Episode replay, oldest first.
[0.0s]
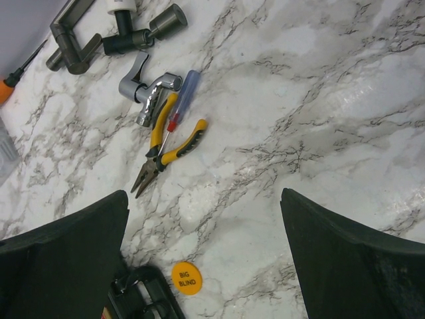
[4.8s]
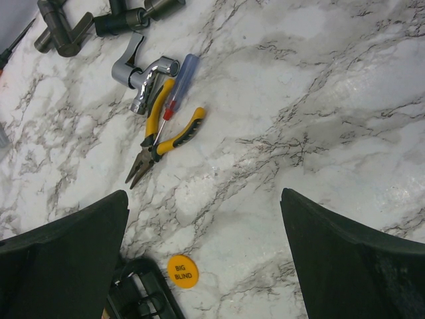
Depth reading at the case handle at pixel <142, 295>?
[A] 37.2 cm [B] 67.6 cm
A
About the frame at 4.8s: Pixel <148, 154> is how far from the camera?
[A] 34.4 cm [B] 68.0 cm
A
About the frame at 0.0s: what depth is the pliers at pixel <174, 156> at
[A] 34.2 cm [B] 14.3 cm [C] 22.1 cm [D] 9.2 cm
A
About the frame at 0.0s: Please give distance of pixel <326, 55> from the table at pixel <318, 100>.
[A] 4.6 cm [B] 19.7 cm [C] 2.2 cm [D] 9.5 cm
A
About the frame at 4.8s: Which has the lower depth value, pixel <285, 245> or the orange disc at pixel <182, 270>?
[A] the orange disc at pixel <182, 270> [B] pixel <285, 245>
B
